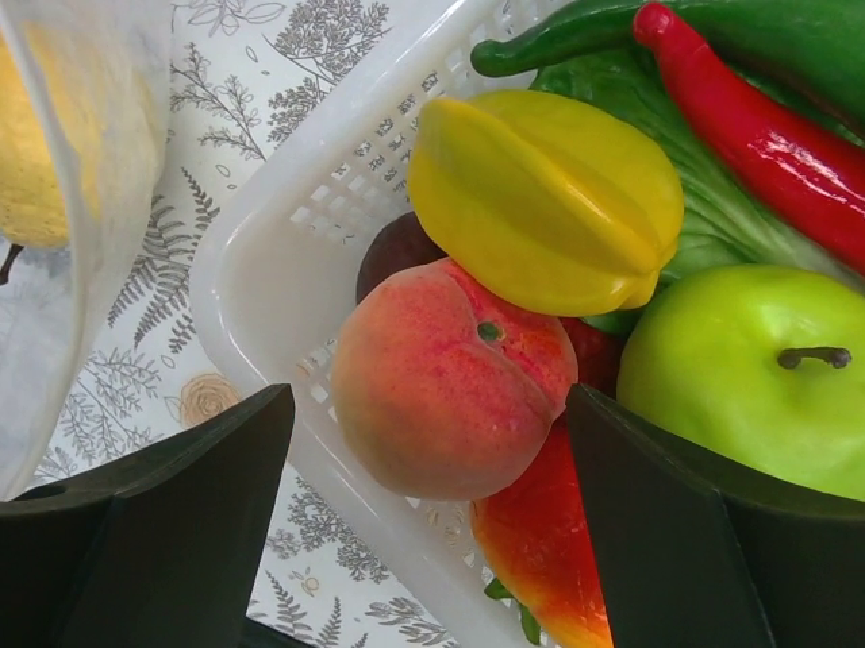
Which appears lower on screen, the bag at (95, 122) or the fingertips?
the fingertips

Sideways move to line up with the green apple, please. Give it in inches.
3.3 to the right

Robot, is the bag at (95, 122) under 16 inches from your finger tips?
yes

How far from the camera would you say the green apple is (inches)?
5.4

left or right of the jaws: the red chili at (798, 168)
right

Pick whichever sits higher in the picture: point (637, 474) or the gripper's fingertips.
the gripper's fingertips

